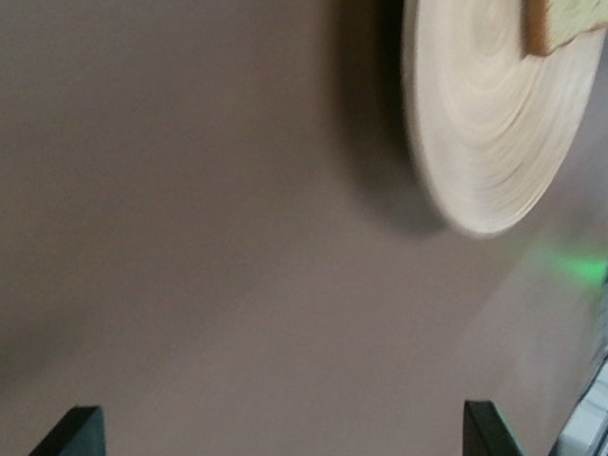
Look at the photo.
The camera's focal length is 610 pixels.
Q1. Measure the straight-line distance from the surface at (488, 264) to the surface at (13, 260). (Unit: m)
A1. Straight line: 0.429 m.

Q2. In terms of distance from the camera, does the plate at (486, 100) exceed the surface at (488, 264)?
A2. no

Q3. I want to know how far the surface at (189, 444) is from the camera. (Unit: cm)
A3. The camera is 30.6 cm from the surface at (189, 444).

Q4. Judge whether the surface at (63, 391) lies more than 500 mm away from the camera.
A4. no

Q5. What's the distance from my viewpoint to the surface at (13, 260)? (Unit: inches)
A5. The surface at (13, 260) sits about 8.3 in away.

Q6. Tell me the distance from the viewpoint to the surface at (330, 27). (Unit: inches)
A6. Depth: 11.8 in.

